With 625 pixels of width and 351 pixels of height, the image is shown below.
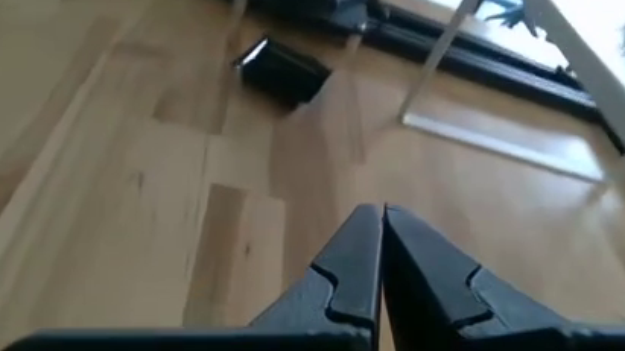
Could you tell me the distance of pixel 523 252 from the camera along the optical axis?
1.115 ft

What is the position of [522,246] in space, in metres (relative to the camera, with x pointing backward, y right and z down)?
(-0.343, 0.148, 0.050)

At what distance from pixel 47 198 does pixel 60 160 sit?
0.084ft

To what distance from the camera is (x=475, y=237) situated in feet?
1.09

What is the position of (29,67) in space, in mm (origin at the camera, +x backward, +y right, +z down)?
(-295, -168, -64)

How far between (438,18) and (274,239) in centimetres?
38.6

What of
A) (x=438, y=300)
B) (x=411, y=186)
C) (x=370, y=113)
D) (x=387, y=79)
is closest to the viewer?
(x=438, y=300)

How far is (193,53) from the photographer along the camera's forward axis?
361mm

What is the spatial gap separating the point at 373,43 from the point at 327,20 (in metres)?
0.06

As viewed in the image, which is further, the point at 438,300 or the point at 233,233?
the point at 233,233

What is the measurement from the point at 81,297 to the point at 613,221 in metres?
0.41

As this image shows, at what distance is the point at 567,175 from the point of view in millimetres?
435

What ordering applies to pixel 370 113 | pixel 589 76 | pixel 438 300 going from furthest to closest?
pixel 370 113 → pixel 589 76 → pixel 438 300

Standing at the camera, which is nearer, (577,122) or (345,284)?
(345,284)

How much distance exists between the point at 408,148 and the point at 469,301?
1.050 feet

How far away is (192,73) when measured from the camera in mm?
345

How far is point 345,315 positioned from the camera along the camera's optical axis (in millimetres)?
62

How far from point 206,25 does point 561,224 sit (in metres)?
0.32

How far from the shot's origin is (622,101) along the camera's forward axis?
181 millimetres

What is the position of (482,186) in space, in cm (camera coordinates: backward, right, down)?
(-37.7, 13.2, 0.8)

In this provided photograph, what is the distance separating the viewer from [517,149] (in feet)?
1.43

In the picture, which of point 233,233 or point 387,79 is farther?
point 387,79

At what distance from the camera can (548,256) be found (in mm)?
347
